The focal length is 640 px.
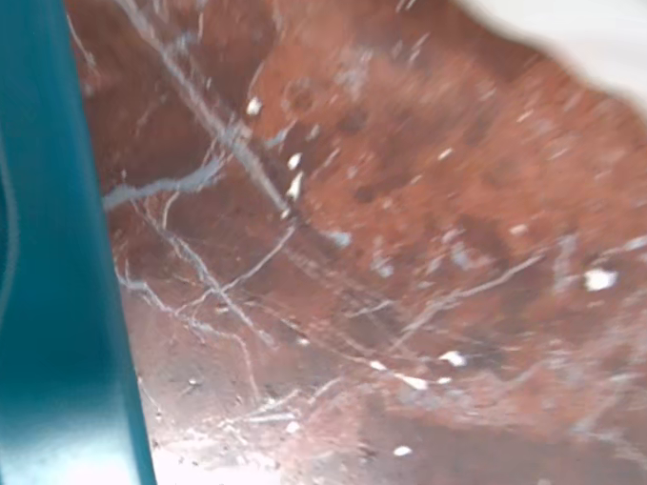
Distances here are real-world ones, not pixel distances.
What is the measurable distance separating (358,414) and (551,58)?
0.092 meters

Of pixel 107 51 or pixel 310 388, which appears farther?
pixel 310 388

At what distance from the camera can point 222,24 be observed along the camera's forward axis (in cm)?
14.1

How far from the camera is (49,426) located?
11.4 cm

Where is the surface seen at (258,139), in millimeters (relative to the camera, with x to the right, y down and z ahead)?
(-15, -22, 150)

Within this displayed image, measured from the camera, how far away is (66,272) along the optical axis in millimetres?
110

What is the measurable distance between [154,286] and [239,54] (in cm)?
5.3

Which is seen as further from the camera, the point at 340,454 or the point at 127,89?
the point at 340,454

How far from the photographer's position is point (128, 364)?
0.394ft

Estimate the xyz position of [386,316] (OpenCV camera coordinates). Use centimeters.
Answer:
(1.3, 1.7, 17.3)

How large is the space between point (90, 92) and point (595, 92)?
122 millimetres

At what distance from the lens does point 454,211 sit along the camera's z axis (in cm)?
17.5

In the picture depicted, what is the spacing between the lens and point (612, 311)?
20.1 cm

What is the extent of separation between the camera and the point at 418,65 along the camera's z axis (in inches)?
6.44

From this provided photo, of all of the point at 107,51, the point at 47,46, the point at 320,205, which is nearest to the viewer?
the point at 47,46

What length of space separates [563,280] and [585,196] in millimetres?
20

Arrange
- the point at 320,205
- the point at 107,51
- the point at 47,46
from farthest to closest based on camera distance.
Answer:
the point at 320,205 > the point at 107,51 > the point at 47,46

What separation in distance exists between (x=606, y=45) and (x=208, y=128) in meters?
0.072

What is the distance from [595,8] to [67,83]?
0.275 ft

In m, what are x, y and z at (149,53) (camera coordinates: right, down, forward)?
(-0.037, -0.039, 0.135)

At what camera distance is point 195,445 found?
0.516ft

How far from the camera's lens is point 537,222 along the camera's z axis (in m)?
0.186

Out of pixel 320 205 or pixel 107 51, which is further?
pixel 320 205
